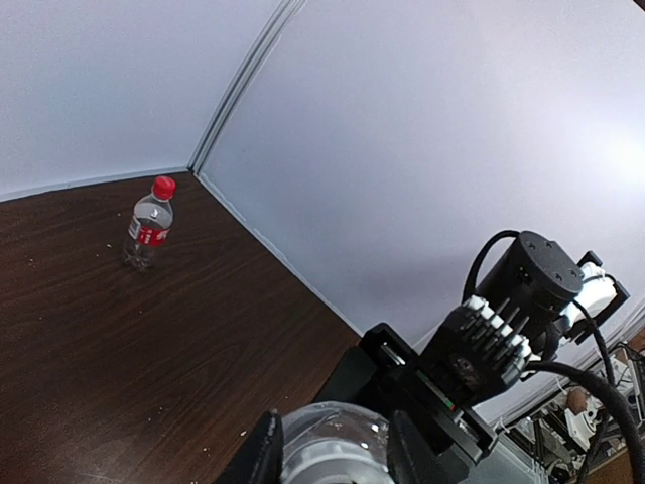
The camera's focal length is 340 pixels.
Input: How far must the arm move sideways so the gripper is aligned with the red cap at x=164, y=186? (in inches) No need to be exact.
Output: It comes to 9 in to the left.
Input: what sideways move puts the gripper in line with the bottle at x=151, y=222? (in inches) No need to be exact.
Output: Close to 10 in to the left.
Input: Determine if the end effector, advanced 19 in along its pointing direction, would still be short of the bottle at x=151, y=222.
Output: no
Input: What is the forward (approach-axis) distance from the jaw tips to the red cap at x=164, y=186? (in inches) No need to be exact.
Output: Close to 14 in.
